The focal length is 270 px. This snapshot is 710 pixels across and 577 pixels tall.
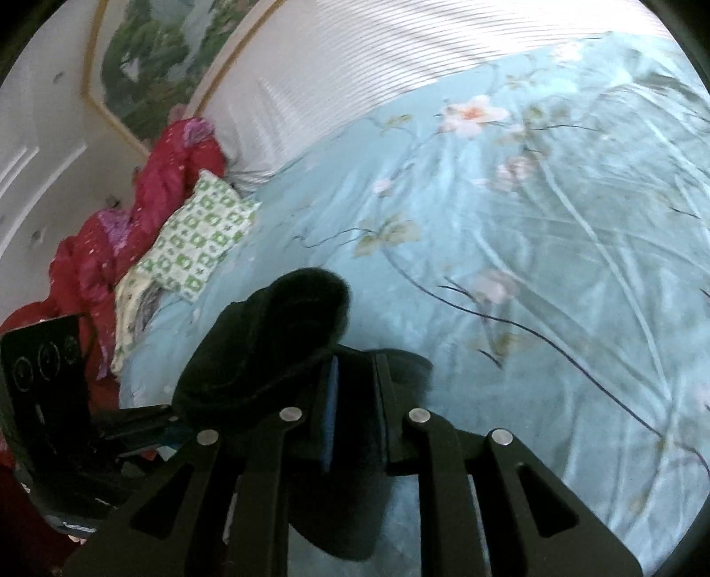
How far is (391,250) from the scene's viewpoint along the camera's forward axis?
0.845 ft

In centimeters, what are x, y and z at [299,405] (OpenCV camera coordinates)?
(-1.8, 3.7, 8.5)

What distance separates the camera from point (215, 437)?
64mm

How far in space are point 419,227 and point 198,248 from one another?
602 millimetres

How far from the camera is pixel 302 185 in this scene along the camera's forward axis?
21.39 inches

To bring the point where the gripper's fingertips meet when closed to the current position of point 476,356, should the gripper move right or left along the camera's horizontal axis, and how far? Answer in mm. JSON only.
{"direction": "right", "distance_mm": 70}

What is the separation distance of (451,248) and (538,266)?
0.262ft

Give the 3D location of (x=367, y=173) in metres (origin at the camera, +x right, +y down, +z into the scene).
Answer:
(0.022, -0.183, 0.388)

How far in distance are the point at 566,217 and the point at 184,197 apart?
848 millimetres

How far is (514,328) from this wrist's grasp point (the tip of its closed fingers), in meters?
0.092

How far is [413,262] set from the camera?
0.757ft

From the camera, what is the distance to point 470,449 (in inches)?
2.61

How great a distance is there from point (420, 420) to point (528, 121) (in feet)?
1.041

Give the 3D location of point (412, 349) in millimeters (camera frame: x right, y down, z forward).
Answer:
(40, 37, 180)

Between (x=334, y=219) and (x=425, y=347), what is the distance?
254 millimetres

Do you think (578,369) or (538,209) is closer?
(578,369)

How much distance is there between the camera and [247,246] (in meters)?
0.579

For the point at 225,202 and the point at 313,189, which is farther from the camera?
the point at 225,202

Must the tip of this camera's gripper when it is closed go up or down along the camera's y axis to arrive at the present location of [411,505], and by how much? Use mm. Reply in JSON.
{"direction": "down", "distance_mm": 77}

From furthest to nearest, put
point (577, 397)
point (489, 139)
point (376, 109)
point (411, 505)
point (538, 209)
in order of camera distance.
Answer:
point (376, 109) → point (489, 139) → point (538, 209) → point (411, 505) → point (577, 397)

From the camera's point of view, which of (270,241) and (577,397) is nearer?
(577,397)

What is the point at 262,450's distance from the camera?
0.061 metres

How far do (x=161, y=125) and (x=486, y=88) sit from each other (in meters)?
1.356

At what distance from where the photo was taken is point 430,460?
5.8 cm

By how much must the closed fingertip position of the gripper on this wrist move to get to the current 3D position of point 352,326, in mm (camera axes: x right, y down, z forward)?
(-2, -10, 105)

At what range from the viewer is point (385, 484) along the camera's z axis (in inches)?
4.59

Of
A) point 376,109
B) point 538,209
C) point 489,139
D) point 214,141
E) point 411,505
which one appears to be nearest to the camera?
point 411,505
